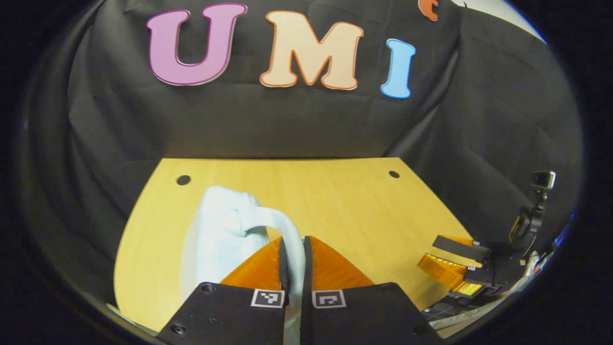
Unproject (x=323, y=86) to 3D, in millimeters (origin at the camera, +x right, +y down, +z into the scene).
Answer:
(60, -321, 574)

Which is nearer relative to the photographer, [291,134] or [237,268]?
[237,268]

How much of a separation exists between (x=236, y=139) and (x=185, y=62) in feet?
1.161

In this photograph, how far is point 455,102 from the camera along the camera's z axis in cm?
70.0

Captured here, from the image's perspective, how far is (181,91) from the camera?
0.444 meters

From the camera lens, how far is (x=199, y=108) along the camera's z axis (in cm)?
50.6

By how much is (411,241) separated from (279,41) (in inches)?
31.01

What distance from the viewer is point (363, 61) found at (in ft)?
1.769

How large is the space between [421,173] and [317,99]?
75.2 cm

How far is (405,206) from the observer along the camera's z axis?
625 millimetres

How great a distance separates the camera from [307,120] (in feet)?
2.144

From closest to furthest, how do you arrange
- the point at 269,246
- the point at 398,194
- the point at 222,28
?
1. the point at 269,246
2. the point at 222,28
3. the point at 398,194

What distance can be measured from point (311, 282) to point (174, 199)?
0.567 meters

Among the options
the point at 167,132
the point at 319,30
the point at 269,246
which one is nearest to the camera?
the point at 269,246

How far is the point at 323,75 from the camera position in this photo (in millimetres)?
545

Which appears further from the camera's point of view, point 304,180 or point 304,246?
point 304,180

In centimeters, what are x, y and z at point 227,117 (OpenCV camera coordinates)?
(-25.9, -20.2, 56.0)

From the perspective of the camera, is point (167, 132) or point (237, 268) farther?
point (167, 132)

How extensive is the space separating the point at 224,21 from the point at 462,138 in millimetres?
1199

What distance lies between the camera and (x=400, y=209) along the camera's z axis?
2.001 ft

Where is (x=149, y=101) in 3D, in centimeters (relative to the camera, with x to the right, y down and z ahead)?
(-50.8, -25.1, 41.9)

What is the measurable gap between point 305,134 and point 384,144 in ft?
1.341

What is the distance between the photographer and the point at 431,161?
0.879 meters
